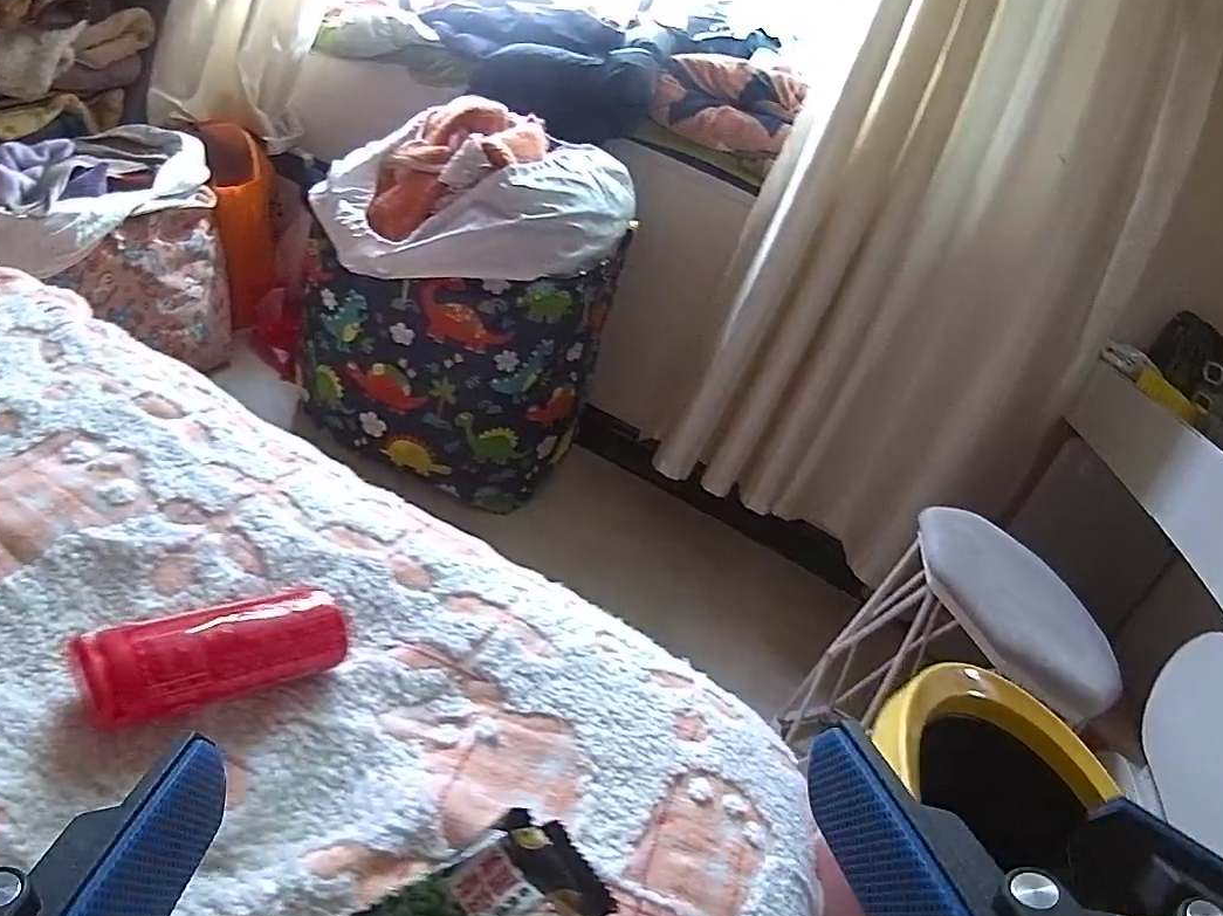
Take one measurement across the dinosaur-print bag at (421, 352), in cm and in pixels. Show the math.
Actual size ≈ 49.8 cm
Opposite edges: (300, 340), (591, 370)
Size in the image = √((591 − 300)² + (370 − 340)²) = 293 px
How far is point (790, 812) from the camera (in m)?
0.28
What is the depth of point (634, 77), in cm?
110.0
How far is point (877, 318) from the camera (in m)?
1.07
